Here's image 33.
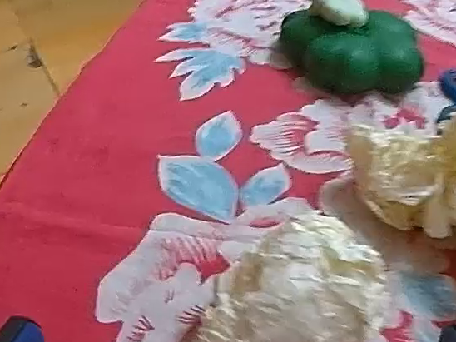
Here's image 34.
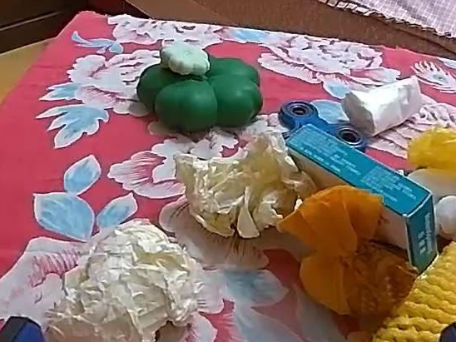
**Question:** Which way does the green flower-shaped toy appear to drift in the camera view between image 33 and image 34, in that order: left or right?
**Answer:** Left.

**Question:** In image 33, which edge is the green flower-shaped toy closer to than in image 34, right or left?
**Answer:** Right.

